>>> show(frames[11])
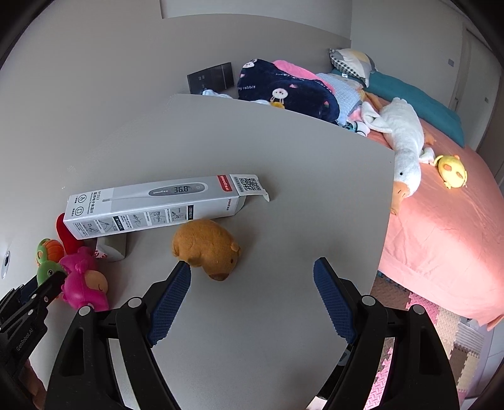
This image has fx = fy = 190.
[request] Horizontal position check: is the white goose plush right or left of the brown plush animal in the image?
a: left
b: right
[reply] b
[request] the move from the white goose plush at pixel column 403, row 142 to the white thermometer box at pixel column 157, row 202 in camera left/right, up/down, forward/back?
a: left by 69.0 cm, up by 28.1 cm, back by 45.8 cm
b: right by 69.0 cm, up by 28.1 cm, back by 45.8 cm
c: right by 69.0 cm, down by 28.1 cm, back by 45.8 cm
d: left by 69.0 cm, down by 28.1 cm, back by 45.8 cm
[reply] d
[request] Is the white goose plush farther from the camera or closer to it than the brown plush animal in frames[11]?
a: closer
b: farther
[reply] b
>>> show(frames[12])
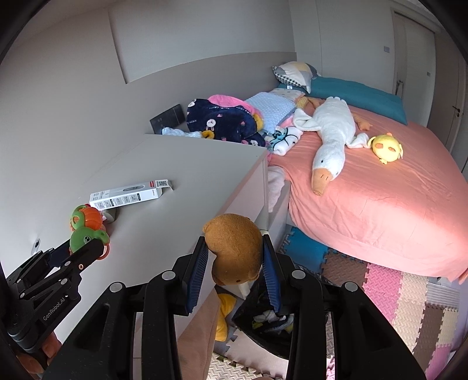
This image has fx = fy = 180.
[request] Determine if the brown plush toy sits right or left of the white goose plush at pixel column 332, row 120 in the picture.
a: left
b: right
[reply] a
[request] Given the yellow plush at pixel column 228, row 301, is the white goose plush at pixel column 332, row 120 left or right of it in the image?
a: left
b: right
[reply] b
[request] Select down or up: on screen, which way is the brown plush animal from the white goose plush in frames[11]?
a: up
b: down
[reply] b
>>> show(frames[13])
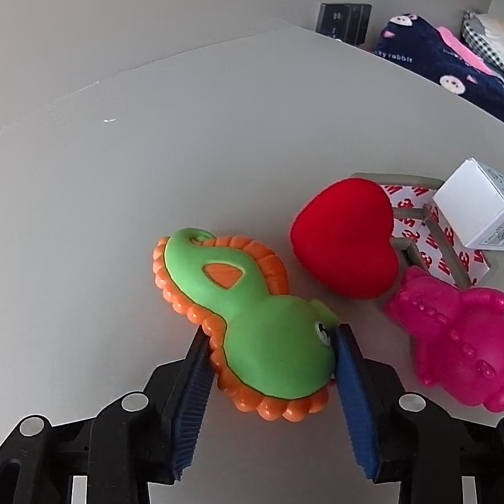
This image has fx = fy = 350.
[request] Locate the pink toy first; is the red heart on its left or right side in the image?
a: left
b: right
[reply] a
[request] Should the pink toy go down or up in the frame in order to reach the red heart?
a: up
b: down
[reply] a
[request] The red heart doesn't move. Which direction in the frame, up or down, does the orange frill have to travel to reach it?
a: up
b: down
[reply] a
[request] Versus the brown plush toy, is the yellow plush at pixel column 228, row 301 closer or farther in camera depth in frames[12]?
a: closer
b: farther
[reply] b
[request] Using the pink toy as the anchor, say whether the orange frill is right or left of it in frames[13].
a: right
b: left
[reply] b
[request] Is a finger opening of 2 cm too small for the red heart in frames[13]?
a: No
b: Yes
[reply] b
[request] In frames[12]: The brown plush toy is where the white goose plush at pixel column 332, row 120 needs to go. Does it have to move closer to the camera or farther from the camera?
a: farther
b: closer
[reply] b
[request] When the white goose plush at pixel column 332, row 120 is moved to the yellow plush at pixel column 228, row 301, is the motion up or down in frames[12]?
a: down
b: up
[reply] a
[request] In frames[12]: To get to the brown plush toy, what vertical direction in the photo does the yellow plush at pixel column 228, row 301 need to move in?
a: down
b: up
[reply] b
